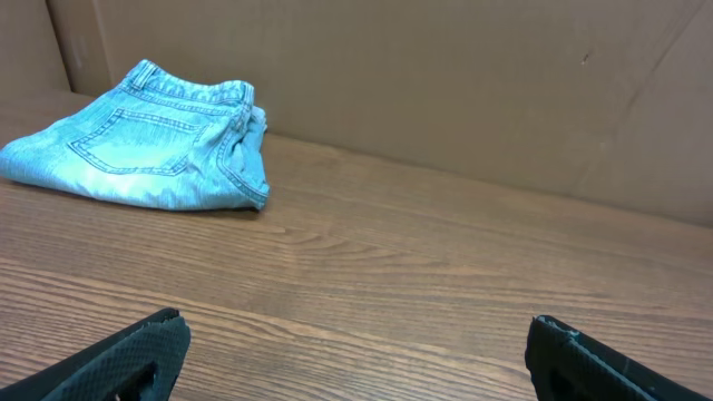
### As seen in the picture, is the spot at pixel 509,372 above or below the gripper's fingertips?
Below.

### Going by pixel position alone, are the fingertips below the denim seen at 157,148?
Yes.

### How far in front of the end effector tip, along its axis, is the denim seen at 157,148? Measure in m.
0.351 metres.

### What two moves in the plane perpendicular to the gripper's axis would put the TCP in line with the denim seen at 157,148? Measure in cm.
Left: 24.5 centimetres, down: 6.3 centimetres.

